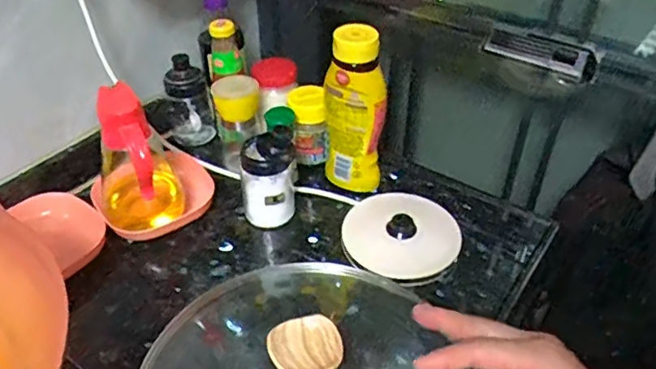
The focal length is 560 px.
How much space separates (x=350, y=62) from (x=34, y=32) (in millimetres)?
364

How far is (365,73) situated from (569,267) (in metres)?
0.37

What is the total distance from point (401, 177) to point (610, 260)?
287 mm

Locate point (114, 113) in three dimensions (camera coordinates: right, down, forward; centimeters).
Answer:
(-22.9, -7.6, 60.1)

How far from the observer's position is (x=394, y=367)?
1.870 ft

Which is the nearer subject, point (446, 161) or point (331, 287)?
point (331, 287)

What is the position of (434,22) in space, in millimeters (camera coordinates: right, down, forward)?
(158, -240, 830)

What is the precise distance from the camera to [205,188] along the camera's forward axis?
0.73m

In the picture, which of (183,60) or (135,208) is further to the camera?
(183,60)

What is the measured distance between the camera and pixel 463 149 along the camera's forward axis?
106.7 cm

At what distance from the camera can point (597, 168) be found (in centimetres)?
74.9

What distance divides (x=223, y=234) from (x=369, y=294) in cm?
20.1

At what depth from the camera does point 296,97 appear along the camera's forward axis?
0.76 m

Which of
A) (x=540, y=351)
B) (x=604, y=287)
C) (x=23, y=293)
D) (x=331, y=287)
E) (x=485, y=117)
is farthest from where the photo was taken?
(x=485, y=117)

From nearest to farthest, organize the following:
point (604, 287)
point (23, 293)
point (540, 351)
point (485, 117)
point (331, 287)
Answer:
point (540, 351), point (23, 293), point (331, 287), point (604, 287), point (485, 117)

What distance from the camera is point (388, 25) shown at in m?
0.88

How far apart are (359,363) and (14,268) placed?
333mm

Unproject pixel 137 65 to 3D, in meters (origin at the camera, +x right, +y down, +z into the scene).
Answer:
(-0.269, -0.168, 0.790)

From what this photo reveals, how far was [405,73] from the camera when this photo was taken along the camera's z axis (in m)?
0.95

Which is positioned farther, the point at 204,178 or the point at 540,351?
the point at 204,178

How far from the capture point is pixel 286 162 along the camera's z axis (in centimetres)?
66.0

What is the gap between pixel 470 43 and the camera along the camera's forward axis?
0.80 m

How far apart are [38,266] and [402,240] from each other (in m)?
0.39
